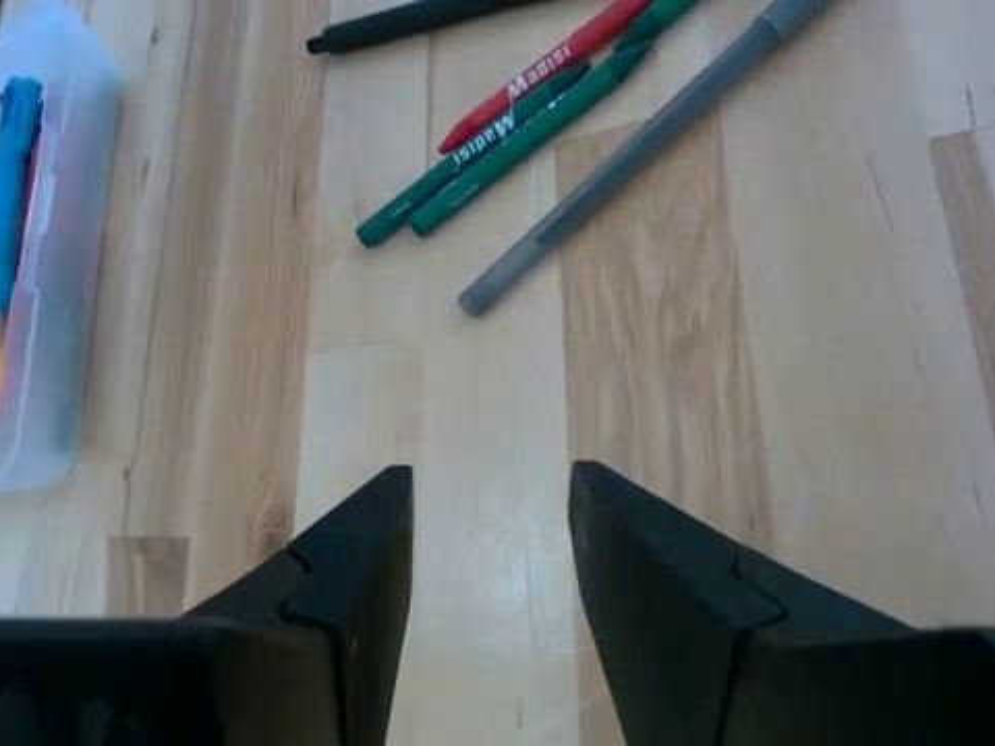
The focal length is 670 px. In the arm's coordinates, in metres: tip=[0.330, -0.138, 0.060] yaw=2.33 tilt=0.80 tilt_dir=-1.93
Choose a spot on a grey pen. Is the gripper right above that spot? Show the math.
Grey pen: pixel (647, 152)
Where the gripper would land: (586, 542)
Error right in the picture ≈ 0.028 m
Error up in the picture ≈ 0.103 m
Picture right, in the arm's axes = (cos(yaw), sin(yaw)) = (cos(2.33), sin(2.33)) = (-0.688, 0.725)
Picture up, in the arm's axes = (-sin(yaw), cos(yaw)) = (-0.725, -0.688)
Move = error right × picture right + error up × picture up = 0.028 × (-0.688, 0.725) + 0.103 × (-0.725, -0.688) = (-0.094, -0.051) m
New position = tip + move = (0.330, -0.138) + (-0.094, -0.051) = (0.236, -0.189) m
Length of the move = √((-0.094)² + (-0.051)²) = 0.107 m
Lined up (within 0.02 m)? 0.107 ≥ 0.02, so no
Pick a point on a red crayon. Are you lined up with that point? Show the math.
Red crayon: pixel (537, 75)
Where the gripper would land: (586, 542)
Error right in the picture ≈ -0.001 m
Error up in the picture ≈ 0.139 m
Picture right, in the arm's axes = (cos(yaw), sin(yaw)) = (cos(2.33), sin(2.33)) = (-0.688, 0.725)
Picture up, in the arm's axes = (-sin(yaw), cos(yaw)) = (-0.725, -0.688)
Move = error right × picture right + error up × picture up = -0.001 × (-0.688, 0.725) + 0.139 × (-0.725, -0.688) = (-0.100, -0.096) m
New position = tip + move = (0.330, -0.138) + (-0.100, -0.096) = (0.230, -0.234) m
Length of the move = √((-0.100)² + (-0.096)²) = 0.139 m
Lined up (within 0.02 m)? 0.139 ≥ 0.02, so no
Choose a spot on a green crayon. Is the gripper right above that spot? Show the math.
Green crayon: pixel (492, 162)
Where the gripper would land: (586, 542)
Error right in the picture ≈ -0.017 m
Error up in the picture ≈ 0.113 m
Picture right, in the arm's axes = (cos(yaw), sin(yaw)) = (cos(2.33), sin(2.33)) = (-0.688, 0.725)
Picture up, in the arm's axes = (-sin(yaw), cos(yaw)) = (-0.725, -0.688)
Move = error right × picture right + error up × picture up = -0.017 × (-0.688, 0.725) + 0.113 × (-0.725, -0.688) = (-0.070, -0.090) m
New position = tip + move = (0.330, -0.138) + (-0.070, -0.090) = (0.260, -0.228) m
Length of the move = √((-0.070)² + (-0.090)²) = 0.114 m
Lined up (within 0.02 m)? 0.114 ≥ 0.02, so no
